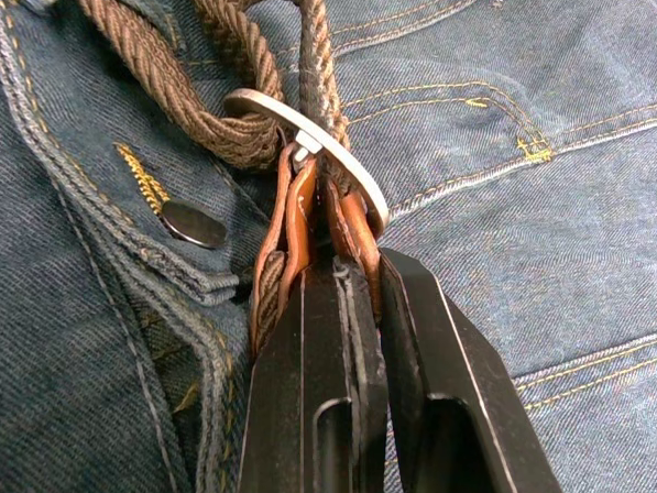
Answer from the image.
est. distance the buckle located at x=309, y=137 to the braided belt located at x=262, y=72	2.5cm
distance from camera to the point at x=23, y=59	8.9cm
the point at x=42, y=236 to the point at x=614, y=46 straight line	21.3cm
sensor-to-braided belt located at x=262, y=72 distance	10.1cm
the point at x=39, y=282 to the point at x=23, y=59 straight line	4.6cm
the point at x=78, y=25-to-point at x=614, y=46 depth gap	7.5cm
